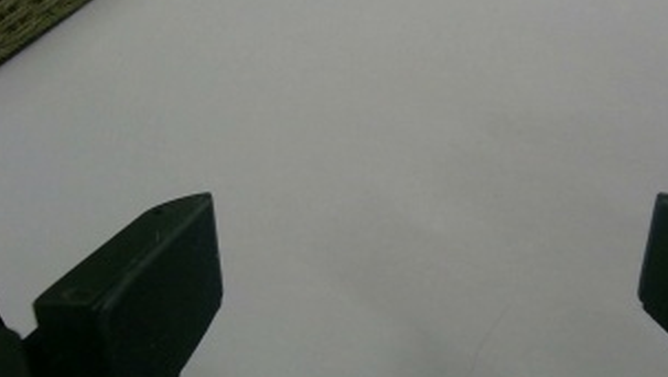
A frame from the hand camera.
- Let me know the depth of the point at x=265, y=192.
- 248 mm
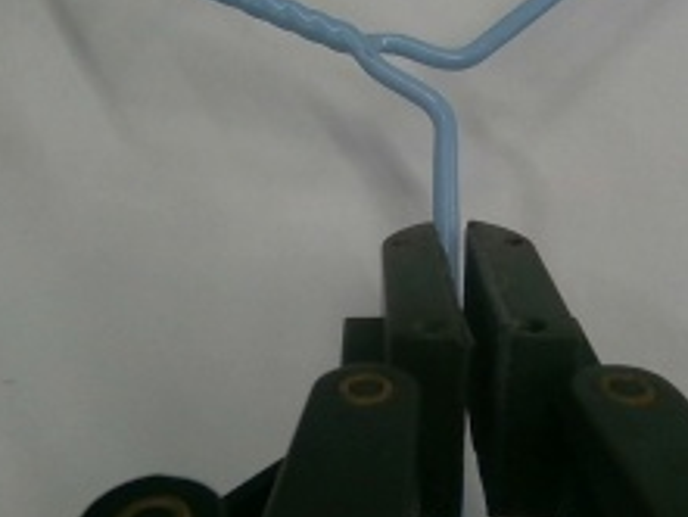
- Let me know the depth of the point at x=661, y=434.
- 62 mm
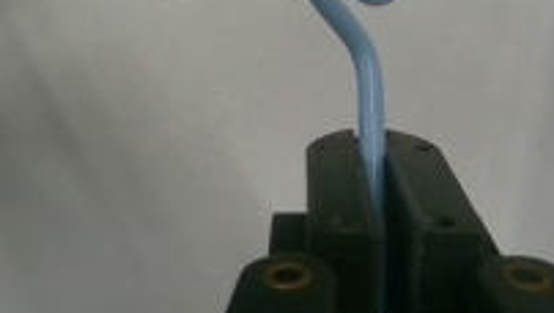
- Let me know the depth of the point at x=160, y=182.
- 217 mm
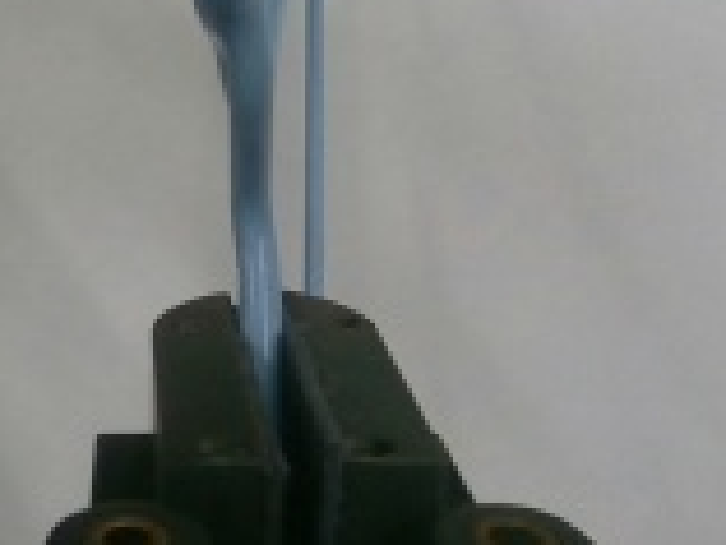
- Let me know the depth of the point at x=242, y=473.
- 77 mm
